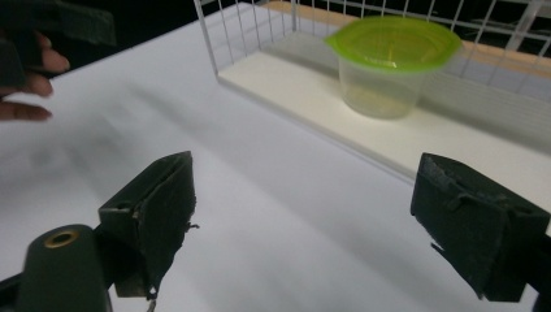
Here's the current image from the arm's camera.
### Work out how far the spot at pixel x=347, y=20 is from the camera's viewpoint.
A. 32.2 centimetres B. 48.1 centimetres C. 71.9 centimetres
B

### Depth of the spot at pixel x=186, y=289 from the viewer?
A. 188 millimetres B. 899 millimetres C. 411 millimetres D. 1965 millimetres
A

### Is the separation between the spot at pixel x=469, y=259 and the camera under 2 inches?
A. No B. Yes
A

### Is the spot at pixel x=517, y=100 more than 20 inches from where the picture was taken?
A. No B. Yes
A

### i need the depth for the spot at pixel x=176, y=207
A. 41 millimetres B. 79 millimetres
B

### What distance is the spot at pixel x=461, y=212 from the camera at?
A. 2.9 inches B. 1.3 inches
A

